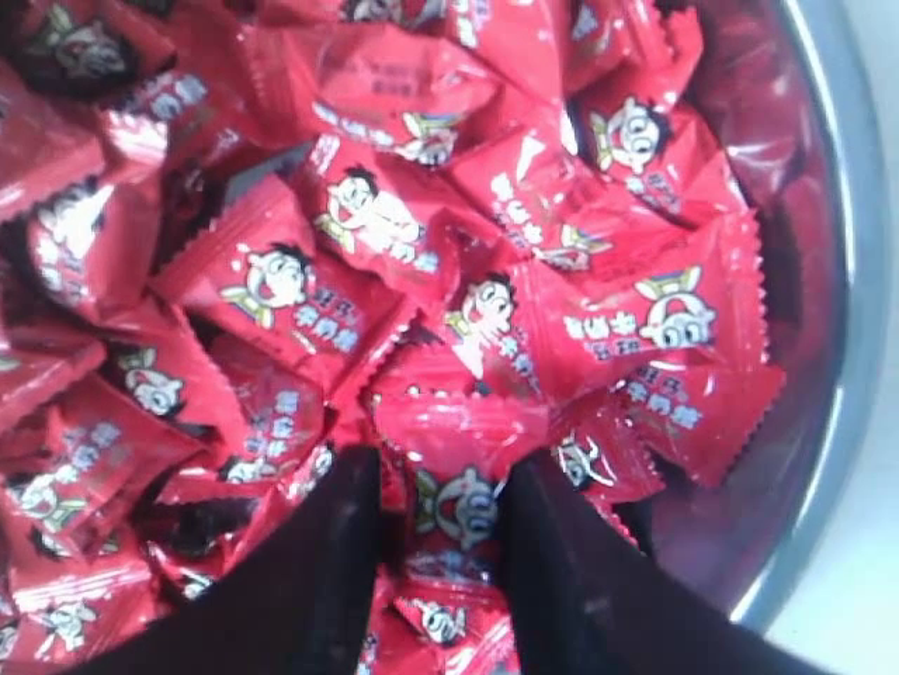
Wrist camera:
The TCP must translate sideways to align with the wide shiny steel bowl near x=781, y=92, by 5.2cm right.
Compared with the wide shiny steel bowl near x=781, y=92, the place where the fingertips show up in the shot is lower.
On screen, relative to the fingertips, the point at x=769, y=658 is lower.
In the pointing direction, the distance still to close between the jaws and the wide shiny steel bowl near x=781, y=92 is 1.0cm.
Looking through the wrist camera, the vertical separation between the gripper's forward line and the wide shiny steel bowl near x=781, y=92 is 6.5cm up.
